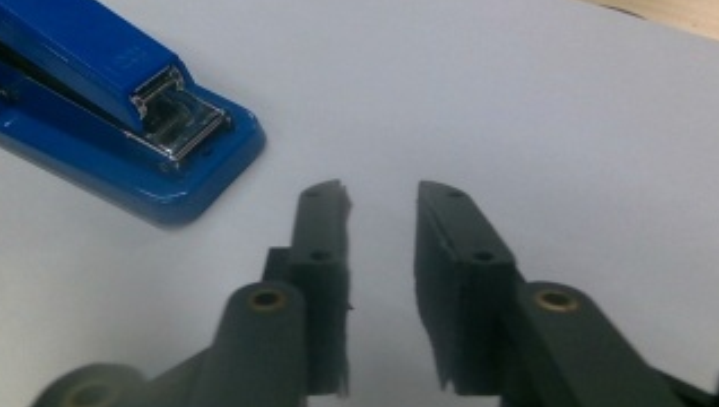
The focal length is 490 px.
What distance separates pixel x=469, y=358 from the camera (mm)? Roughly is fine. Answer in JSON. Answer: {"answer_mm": 76}
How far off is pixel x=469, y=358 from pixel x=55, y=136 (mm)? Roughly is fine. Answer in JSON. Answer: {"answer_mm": 152}
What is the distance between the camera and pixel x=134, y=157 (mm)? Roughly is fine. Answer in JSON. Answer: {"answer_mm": 150}
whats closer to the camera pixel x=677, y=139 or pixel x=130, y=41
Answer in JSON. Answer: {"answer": "pixel x=130, y=41"}
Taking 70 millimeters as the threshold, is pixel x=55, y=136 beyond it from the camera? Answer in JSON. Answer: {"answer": true}
